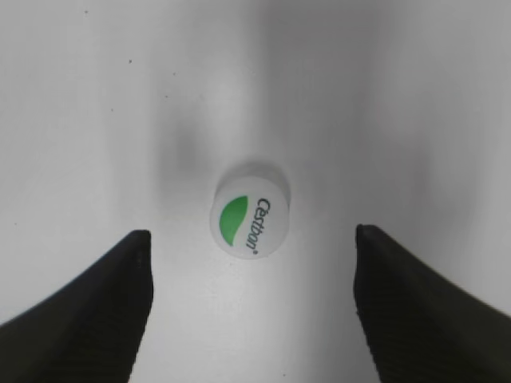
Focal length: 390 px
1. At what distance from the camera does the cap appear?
Roughly 14.9 centimeters.
